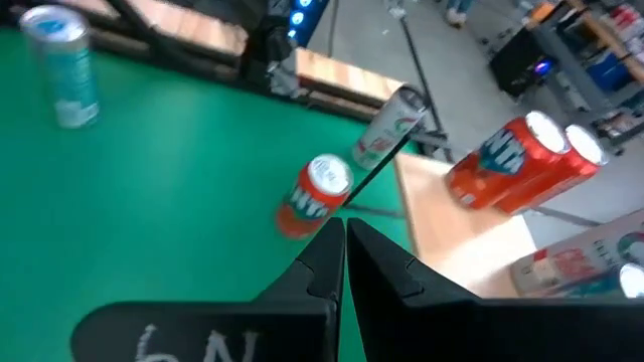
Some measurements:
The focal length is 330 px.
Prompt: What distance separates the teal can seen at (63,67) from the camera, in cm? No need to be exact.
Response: 34 cm.

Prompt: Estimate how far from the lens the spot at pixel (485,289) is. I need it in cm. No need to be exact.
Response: 35 cm.

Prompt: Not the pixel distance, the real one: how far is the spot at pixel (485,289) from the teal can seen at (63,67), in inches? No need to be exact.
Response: 20 in.

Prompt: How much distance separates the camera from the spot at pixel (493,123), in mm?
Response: 2680 mm.

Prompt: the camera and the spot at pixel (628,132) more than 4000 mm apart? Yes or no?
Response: No.

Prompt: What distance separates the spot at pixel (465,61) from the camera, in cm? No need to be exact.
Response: 315 cm.

